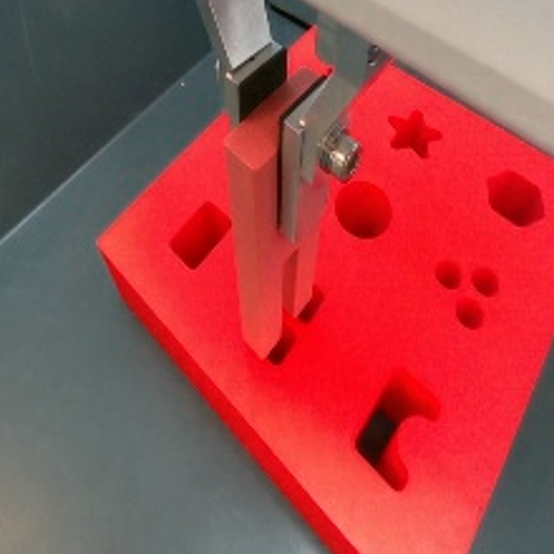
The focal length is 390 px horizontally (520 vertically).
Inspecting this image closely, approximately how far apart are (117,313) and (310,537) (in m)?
0.168

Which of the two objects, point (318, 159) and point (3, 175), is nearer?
point (318, 159)

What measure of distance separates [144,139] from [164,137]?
18mm

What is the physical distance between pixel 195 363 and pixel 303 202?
10.4 centimetres

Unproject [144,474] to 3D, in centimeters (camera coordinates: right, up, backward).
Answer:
(-7.8, -8.7, -22.7)

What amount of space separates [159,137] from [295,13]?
0.184 metres

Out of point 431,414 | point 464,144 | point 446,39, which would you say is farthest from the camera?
point 464,144

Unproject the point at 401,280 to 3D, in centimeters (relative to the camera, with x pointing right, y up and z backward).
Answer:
(7.0, -0.2, -22.5)

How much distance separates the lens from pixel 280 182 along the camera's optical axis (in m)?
0.133

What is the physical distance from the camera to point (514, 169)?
26.0 cm

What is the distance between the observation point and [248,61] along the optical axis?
12.7 cm

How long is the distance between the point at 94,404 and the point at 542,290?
0.269 m

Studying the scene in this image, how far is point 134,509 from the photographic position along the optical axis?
0.219 meters

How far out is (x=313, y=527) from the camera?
213mm

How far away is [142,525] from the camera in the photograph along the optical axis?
216 millimetres

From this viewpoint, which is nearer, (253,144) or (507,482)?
(253,144)

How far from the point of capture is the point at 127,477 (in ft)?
0.742

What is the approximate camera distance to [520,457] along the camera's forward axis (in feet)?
0.765

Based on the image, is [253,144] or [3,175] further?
[3,175]

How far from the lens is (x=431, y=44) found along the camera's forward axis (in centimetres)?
6.8

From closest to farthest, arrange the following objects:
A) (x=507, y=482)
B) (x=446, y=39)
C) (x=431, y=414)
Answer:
(x=446, y=39)
(x=431, y=414)
(x=507, y=482)

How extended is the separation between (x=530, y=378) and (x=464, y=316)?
0.039 meters

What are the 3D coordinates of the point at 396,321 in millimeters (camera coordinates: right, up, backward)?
(64, -18, -214)
